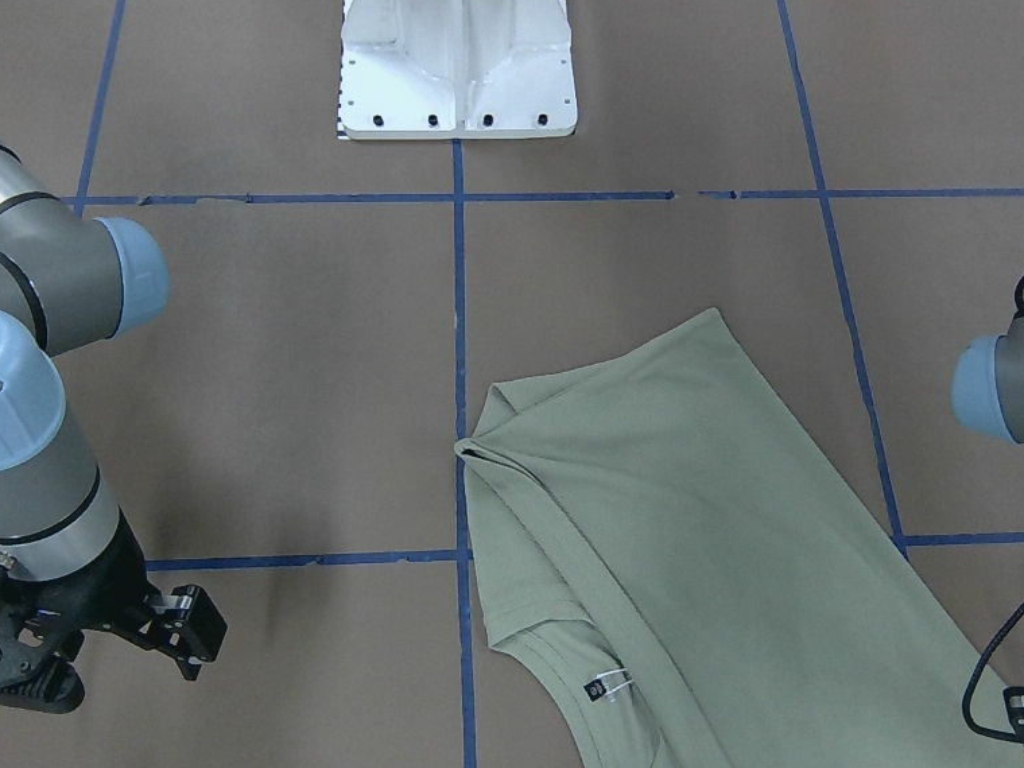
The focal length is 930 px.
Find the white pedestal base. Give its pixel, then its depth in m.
(441, 38), 0.976 m
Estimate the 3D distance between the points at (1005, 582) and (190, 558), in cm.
73.5
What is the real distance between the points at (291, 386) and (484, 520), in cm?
23.2
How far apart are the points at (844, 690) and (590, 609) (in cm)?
22.3
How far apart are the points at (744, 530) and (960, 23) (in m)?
0.74
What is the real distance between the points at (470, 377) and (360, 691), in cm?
31.3
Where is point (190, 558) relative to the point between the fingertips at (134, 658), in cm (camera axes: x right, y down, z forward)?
-0.7, -5.6, 13.4
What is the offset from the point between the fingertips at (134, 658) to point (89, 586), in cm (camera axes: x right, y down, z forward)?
3.2, -7.5, -13.7
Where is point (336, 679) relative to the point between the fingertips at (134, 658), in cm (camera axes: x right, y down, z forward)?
13.0, 4.1, 9.6
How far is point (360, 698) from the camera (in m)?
0.78
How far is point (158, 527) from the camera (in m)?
0.83
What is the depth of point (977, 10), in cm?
115.8
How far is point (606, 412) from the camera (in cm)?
87.6
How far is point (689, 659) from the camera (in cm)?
79.9
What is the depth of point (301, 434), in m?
0.88
